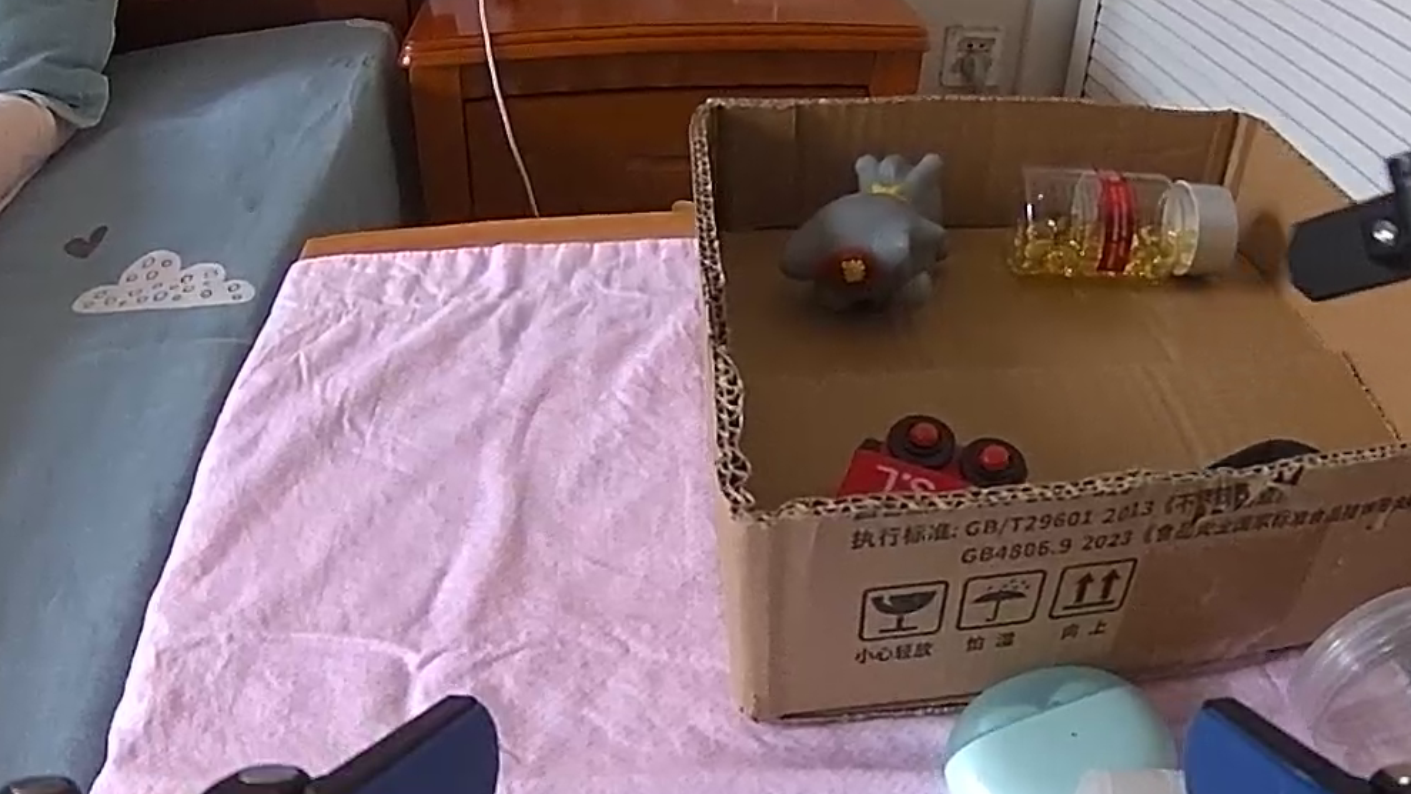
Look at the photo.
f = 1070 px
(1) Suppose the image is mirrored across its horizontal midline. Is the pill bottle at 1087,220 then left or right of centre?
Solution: right
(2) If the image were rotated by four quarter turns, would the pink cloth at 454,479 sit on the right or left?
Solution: left
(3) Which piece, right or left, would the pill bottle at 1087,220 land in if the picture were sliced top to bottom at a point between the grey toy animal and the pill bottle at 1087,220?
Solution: right
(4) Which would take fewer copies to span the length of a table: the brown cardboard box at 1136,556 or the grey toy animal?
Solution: the brown cardboard box
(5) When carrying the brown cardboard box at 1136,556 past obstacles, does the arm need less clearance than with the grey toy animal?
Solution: no
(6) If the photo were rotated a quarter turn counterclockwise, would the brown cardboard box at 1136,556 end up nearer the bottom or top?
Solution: top
